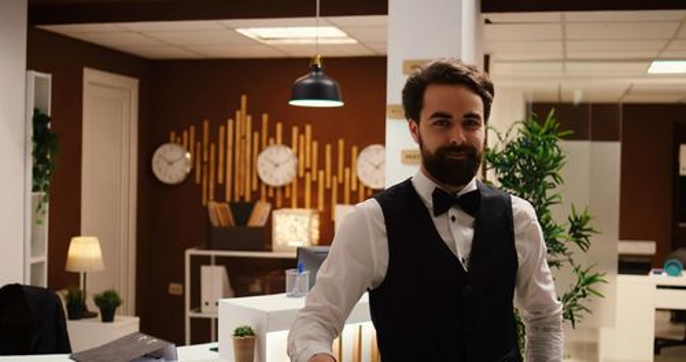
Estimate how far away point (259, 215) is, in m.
7.562
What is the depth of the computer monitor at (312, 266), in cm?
370.5
